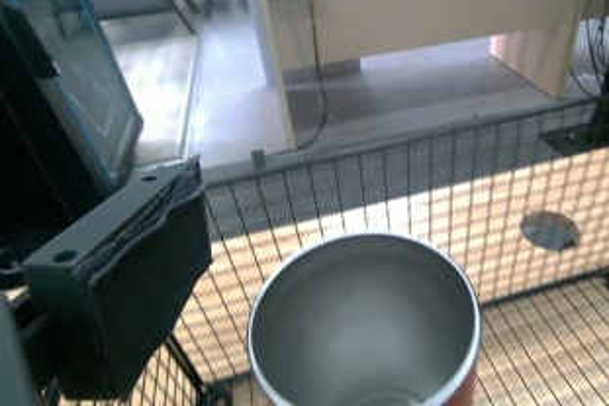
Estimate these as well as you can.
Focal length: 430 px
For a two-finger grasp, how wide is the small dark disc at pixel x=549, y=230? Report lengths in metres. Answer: ~0.049 metres
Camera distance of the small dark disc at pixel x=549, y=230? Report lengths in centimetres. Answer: ~37.3 centimetres
